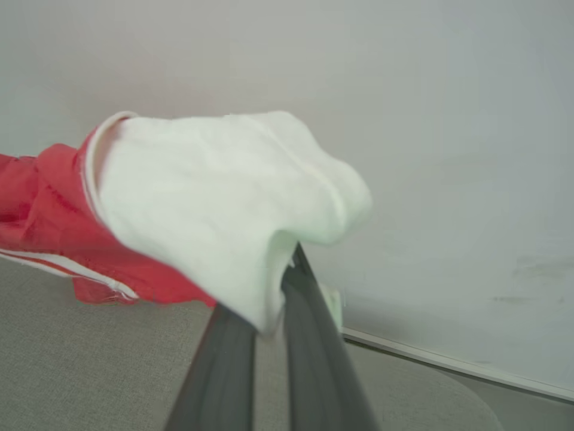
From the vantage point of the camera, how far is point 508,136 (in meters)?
0.26

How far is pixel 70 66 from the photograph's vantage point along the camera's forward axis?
29.4cm

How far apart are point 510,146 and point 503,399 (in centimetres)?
61.3

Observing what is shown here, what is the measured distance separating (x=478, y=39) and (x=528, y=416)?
2.447 ft

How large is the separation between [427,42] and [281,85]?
120mm

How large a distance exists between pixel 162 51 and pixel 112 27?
5.1 centimetres

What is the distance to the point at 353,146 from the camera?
11.82 inches

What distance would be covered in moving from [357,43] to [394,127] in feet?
0.28

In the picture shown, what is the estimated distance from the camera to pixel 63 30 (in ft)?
0.87

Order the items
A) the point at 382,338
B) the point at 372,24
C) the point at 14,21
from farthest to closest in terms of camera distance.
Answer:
the point at 382,338
the point at 14,21
the point at 372,24

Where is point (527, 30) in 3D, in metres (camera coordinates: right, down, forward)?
(0.166, -0.127, 0.202)

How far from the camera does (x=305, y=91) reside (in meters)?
0.27

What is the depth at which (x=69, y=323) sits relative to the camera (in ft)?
1.08

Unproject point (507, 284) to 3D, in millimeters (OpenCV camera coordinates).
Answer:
(303, 94, 415)

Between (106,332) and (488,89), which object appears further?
(106,332)

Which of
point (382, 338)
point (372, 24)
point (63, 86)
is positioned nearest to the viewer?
point (372, 24)

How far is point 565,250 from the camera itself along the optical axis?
0.35m

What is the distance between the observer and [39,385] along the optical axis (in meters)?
0.28

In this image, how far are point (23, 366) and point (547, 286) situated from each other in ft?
2.13

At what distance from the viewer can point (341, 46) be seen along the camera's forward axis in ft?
0.77

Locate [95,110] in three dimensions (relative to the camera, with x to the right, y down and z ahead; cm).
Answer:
(-23.3, -12.8, 33.3)

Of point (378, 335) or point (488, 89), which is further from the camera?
point (378, 335)

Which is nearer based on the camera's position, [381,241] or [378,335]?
[381,241]
